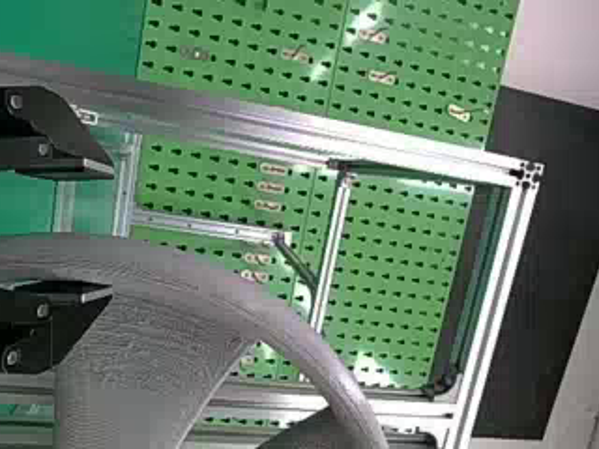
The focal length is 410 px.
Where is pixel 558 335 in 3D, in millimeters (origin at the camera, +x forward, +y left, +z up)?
(1530, -951, -410)

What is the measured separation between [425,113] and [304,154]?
0.660m

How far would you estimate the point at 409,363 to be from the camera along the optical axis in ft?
4.220

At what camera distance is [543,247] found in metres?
1.440

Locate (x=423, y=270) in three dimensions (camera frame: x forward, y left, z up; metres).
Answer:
(1.246, -0.375, -0.139)

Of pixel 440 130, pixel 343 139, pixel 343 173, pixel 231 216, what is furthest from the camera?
pixel 440 130

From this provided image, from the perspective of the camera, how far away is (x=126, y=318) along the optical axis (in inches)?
6.48

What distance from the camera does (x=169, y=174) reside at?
1.032m

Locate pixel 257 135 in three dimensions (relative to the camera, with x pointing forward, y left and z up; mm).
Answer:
(256, 27, 56)

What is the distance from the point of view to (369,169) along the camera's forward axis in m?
0.572

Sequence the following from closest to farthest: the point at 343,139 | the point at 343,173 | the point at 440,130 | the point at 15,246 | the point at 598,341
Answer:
1. the point at 15,246
2. the point at 343,139
3. the point at 343,173
4. the point at 440,130
5. the point at 598,341

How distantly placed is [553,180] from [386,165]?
3.785 ft

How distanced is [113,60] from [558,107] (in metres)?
1.346

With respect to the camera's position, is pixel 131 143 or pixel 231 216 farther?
pixel 231 216

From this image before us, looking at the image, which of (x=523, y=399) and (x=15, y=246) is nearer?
(x=15, y=246)

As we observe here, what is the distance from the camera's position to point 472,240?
4.197ft

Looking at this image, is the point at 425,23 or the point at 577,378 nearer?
the point at 425,23

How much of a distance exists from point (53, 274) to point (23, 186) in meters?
0.447

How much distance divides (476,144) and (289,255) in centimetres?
69.6

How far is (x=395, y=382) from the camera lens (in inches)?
50.63

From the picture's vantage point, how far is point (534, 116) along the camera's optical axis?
4.413 ft

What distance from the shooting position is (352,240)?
1178mm

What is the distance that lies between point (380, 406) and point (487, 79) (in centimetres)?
116.6
